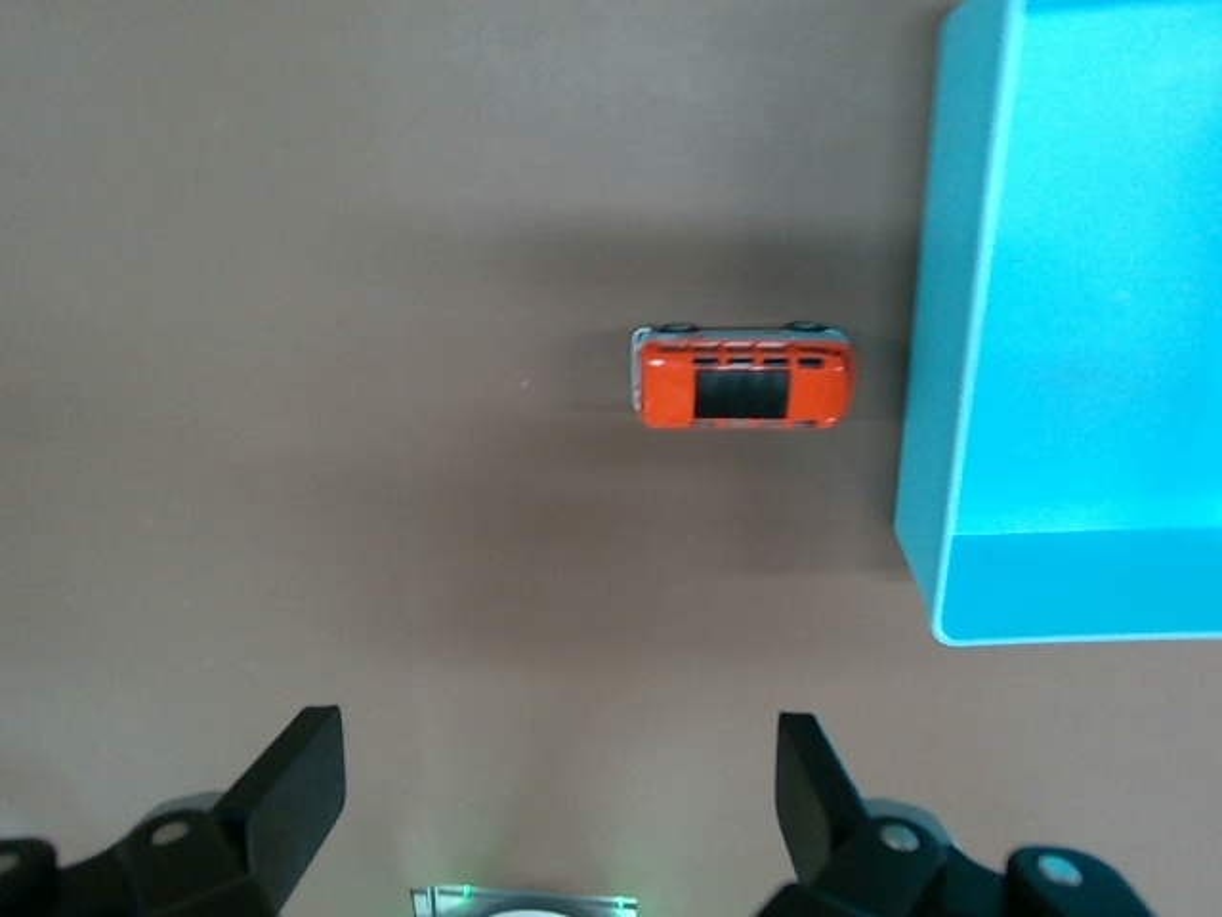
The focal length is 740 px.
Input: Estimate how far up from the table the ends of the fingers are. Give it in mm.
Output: about 304 mm
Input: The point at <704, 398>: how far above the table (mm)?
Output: about 64 mm
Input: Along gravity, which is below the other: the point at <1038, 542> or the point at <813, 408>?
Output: the point at <1038, 542>
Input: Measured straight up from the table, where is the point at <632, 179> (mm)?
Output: about 0 mm
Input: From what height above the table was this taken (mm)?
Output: about 431 mm
